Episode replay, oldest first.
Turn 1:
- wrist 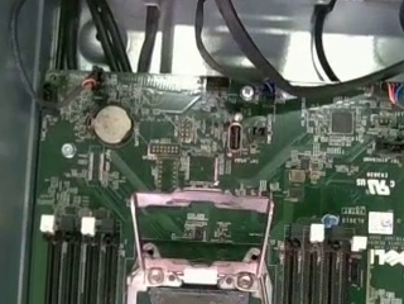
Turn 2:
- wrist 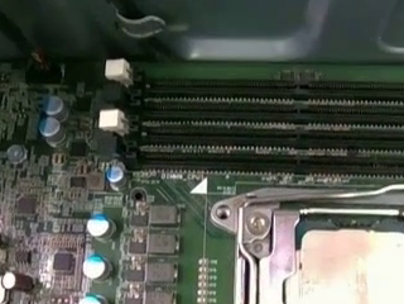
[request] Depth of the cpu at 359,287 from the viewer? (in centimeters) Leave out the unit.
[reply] 16.6
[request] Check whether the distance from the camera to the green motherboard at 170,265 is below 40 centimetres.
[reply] Yep
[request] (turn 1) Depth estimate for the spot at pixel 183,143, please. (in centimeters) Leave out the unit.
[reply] 27.2
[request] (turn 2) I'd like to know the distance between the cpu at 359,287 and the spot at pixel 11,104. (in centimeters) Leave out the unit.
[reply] 15.2
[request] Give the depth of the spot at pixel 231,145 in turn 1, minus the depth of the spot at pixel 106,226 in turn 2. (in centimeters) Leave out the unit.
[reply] 8.2
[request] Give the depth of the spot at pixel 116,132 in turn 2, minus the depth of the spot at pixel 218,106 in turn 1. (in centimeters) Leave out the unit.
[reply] -8.8
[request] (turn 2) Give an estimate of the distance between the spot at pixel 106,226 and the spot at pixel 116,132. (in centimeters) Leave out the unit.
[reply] 3.5
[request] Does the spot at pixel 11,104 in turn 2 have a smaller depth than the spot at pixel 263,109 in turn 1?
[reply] Yep
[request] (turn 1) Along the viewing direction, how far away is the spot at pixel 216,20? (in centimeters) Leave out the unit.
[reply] 29.6
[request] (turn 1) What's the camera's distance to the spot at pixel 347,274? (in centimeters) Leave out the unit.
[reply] 25.5
